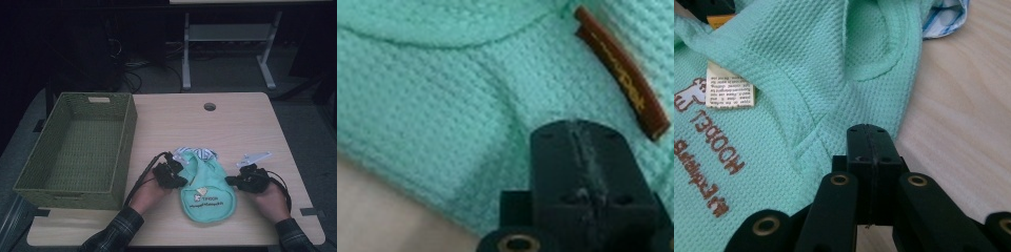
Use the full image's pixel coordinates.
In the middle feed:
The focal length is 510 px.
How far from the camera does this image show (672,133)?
0.10 metres

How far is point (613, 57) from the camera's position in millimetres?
99

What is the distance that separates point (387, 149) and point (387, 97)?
0.01 m

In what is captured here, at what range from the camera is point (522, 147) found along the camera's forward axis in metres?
0.10

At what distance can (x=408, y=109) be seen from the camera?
0.12 m

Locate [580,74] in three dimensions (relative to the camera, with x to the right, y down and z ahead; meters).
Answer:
(0.015, -0.010, 0.100)

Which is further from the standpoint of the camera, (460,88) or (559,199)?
(460,88)

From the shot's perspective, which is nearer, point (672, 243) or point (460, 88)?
point (672, 243)

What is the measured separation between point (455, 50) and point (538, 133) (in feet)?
0.12

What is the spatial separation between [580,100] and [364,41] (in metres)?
0.05

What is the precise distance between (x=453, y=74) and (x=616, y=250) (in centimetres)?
5.9

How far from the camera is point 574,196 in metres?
0.08

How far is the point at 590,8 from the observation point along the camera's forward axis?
0.10 m

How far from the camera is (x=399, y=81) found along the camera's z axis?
0.381 ft

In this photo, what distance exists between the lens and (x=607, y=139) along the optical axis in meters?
0.09

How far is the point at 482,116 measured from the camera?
10.0 cm

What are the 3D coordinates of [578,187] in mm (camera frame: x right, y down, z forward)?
(11, 9, 79)

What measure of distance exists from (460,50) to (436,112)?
0.02 metres

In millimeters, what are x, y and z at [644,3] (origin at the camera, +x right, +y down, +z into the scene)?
(27, -24, 98)

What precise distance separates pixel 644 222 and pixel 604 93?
0.03 meters

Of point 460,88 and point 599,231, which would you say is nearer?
point 599,231
